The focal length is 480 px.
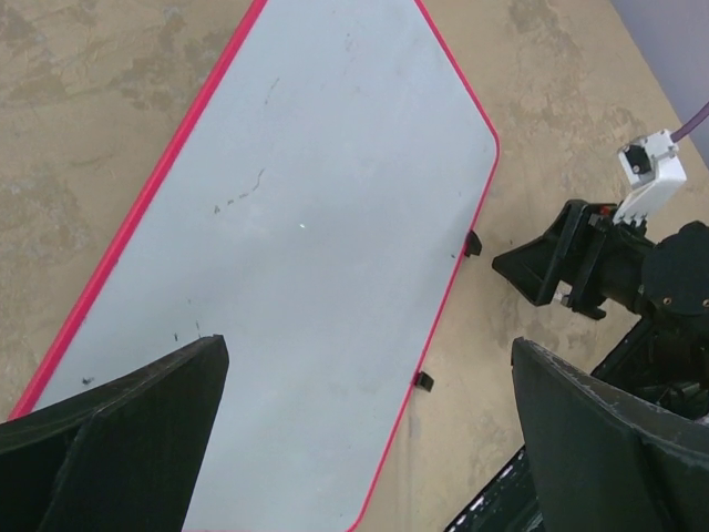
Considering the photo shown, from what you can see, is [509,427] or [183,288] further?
[509,427]

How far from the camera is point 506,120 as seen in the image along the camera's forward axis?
1.835 ft

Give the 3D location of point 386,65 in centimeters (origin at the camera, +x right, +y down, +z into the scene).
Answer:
(2.4, -15.2, 36.1)

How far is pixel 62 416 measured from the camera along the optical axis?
89 mm

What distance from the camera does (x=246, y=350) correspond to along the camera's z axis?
0.308 metres

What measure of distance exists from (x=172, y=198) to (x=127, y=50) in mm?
263

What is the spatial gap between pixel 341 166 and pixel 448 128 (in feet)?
0.462

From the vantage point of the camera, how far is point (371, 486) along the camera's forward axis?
427 millimetres

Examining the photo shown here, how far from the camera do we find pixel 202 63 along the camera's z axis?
1.510 feet

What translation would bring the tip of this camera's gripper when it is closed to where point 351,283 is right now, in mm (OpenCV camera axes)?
(-5, -12, 221)

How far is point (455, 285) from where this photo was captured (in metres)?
0.508

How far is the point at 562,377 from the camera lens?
10.3 cm

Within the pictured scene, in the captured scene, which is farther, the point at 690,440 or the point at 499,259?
the point at 499,259

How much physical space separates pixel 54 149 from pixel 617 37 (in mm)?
696

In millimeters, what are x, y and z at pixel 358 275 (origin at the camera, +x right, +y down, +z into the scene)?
(4, 7, 373)

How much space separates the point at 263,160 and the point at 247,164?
0.011 m

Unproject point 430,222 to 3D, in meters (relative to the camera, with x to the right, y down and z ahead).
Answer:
(0.070, -0.040, 0.434)

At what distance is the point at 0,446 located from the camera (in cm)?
7.2

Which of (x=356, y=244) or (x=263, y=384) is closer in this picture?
(x=263, y=384)

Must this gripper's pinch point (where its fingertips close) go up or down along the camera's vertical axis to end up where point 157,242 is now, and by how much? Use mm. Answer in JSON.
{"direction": "up", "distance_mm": 38}

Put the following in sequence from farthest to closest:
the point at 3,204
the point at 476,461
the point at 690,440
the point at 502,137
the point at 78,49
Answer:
the point at 502,137 > the point at 476,461 > the point at 78,49 > the point at 3,204 > the point at 690,440

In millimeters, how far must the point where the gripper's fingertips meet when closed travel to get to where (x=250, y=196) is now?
173

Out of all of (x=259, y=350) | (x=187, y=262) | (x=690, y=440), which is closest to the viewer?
(x=690, y=440)

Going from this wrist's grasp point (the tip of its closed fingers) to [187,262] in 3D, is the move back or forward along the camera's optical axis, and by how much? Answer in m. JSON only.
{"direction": "forward", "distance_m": 0.123}

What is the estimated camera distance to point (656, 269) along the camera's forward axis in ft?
0.998

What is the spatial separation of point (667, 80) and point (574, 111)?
195mm

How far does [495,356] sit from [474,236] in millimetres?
135
